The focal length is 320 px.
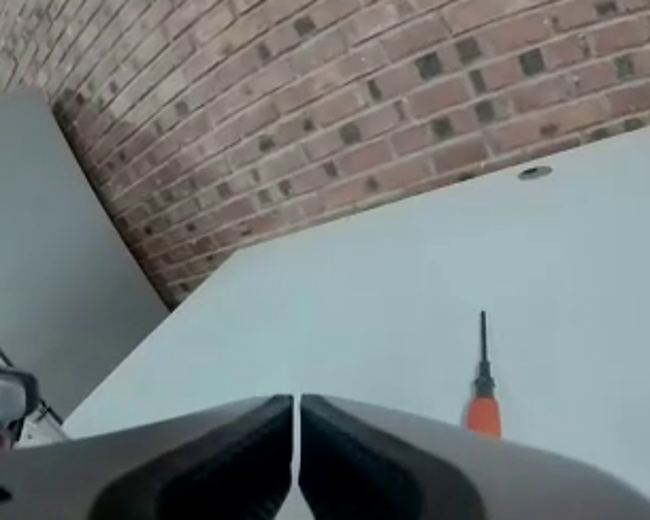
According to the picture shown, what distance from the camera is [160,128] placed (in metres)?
0.757

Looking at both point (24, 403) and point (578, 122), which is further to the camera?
point (578, 122)

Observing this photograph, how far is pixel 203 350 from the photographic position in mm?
484

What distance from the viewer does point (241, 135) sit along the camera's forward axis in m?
0.710

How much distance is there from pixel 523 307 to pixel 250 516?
0.300 metres

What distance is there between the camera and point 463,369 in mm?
266

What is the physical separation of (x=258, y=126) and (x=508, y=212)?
54.2cm

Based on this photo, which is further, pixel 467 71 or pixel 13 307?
pixel 13 307

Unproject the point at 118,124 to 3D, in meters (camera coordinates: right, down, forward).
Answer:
(-0.608, -0.397, 0.788)

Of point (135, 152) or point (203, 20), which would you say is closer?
point (203, 20)

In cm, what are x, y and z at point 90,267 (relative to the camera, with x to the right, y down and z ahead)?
(-69.5, 3.1, 81.5)

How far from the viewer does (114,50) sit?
0.664m

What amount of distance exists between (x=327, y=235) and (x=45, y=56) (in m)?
1.114

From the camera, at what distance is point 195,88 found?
0.674 metres

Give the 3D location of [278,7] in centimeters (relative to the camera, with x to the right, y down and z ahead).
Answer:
(-8.7, -51.1, 53.6)

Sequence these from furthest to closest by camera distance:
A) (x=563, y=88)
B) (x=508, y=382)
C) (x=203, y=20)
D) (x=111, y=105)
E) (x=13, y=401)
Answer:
(x=111, y=105) > (x=203, y=20) > (x=563, y=88) > (x=508, y=382) > (x=13, y=401)

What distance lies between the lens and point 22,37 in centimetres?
69.8

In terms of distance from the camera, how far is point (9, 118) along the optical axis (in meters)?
0.622

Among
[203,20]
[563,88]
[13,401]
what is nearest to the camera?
[13,401]

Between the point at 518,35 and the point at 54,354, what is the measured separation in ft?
4.159

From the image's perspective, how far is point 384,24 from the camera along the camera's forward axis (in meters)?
0.513

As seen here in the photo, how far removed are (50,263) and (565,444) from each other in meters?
1.059

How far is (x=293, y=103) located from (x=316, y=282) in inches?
15.44
